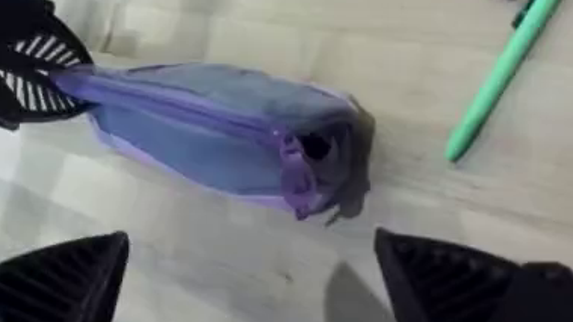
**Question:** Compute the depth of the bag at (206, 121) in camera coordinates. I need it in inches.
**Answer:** about 11.7 inches

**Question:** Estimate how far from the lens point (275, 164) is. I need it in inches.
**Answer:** about 11.9 inches

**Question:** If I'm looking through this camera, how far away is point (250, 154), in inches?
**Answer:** about 12.1 inches

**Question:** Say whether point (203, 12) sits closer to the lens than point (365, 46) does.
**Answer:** no

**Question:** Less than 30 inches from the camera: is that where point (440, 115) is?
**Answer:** yes

